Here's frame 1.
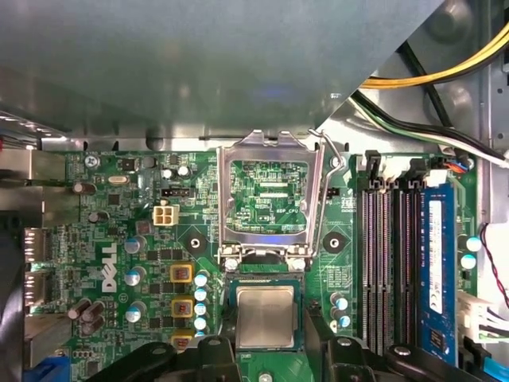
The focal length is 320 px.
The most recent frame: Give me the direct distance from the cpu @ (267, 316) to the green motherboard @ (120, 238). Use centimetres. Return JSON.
{"estimate_cm": 8.9}
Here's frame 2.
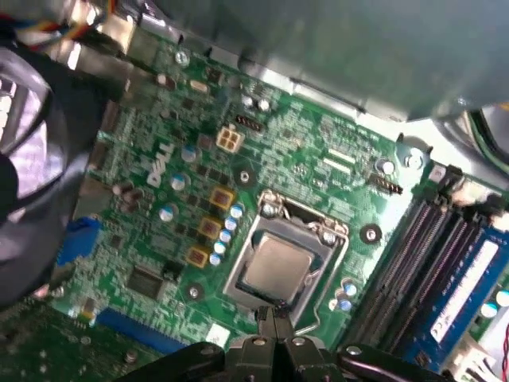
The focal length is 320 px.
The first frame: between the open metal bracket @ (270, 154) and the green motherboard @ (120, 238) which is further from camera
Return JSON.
{"estimate": "green motherboard"}
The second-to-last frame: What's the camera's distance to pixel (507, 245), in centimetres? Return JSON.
{"estimate_cm": 18.7}
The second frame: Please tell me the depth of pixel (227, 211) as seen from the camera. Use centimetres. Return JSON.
{"estimate_cm": 17.4}
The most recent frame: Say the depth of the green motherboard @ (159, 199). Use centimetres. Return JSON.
{"estimate_cm": 18.1}
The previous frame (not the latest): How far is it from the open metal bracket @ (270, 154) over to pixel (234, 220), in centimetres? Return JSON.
{"estimate_cm": 4.6}
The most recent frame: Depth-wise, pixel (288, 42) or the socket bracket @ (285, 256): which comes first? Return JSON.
{"estimate": "pixel (288, 42)"}
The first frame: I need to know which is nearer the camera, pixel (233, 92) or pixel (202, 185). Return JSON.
{"estimate": "pixel (233, 92)"}
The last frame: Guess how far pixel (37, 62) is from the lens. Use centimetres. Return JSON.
{"estimate_cm": 9.3}
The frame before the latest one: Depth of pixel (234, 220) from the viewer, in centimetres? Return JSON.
{"estimate_cm": 17.1}
